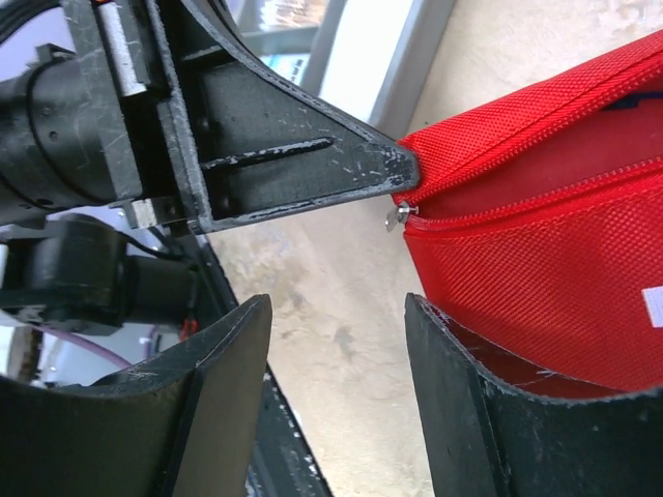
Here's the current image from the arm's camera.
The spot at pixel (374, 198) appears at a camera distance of 26.6 cm.
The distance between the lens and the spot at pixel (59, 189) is 16.0 cm.
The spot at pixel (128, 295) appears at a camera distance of 33.7 cm.
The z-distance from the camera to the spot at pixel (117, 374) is 7.7 cm.
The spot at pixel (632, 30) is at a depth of 17.6 cm.
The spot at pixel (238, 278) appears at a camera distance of 36.6 cm.
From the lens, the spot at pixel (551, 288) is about 12.9 cm away.
